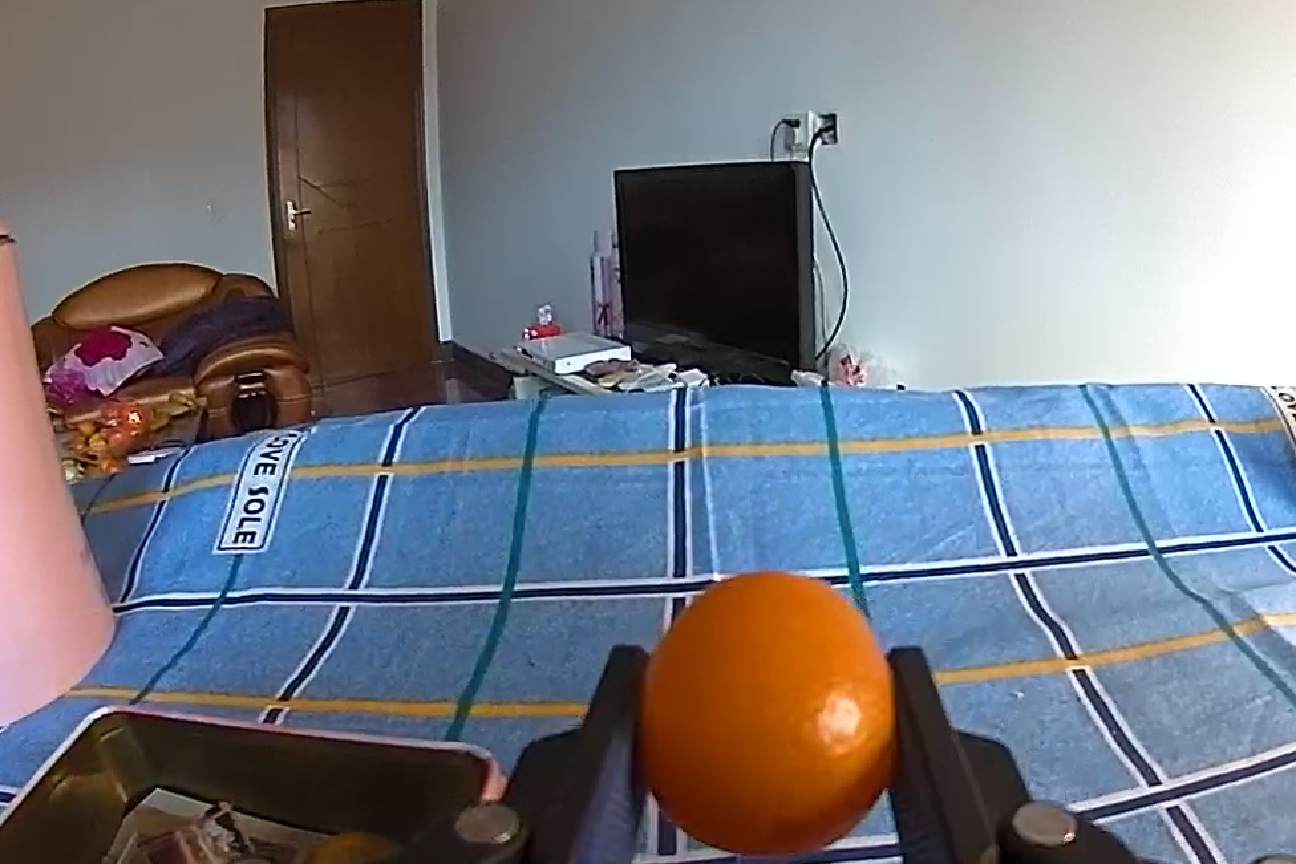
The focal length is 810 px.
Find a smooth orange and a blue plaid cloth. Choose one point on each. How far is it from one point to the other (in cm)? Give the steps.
Smooth orange: at (770, 681), depth ≈ 9.7 cm
Blue plaid cloth: at (1132, 585), depth ≈ 35.0 cm
Offset across the image ≈ 17.3 cm
Depth offset = 35.0 − 9.7 = 25.3 cm
Total distance = √(offset across the image² + depth offset²) = √(17.3² + 25.3²) = 30.6 cm
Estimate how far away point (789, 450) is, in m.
0.410
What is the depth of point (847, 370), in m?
1.666
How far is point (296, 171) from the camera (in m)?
3.470
